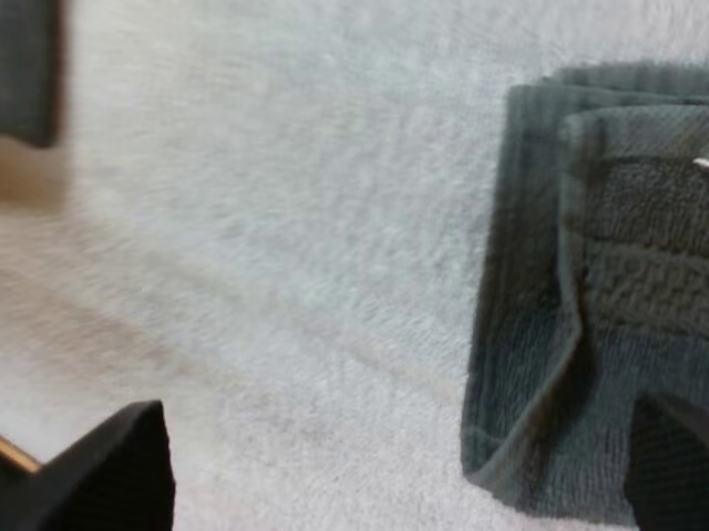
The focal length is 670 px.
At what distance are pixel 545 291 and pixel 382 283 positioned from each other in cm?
7.1

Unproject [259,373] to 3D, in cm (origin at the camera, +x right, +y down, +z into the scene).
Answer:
(-5.0, 4.8, 33.0)

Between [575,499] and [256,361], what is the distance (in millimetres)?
157

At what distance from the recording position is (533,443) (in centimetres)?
26.3

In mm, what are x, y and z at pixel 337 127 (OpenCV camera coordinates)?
(-11, -65, 296)

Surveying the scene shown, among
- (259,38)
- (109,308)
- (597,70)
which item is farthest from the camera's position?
(109,308)

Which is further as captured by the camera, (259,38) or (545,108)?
(259,38)

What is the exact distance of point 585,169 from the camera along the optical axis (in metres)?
0.244

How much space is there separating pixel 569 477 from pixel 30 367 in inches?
12.68

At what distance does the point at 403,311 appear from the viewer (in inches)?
11.38

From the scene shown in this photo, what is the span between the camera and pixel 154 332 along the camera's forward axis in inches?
14.27

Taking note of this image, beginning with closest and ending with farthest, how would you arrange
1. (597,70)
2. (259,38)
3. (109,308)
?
(597,70), (259,38), (109,308)

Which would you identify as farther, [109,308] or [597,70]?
[109,308]

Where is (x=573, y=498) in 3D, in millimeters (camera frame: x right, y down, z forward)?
(81, 85, 260)

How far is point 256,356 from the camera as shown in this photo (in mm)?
330

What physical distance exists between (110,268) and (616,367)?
267 mm

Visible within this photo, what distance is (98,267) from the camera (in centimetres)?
37.9

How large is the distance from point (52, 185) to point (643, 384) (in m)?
0.327

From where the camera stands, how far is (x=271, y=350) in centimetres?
32.5

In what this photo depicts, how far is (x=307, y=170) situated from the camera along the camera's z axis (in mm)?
306

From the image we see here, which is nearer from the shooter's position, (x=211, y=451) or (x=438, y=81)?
(x=438, y=81)

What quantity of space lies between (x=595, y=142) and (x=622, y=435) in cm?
10.7

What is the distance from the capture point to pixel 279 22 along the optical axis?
305 mm
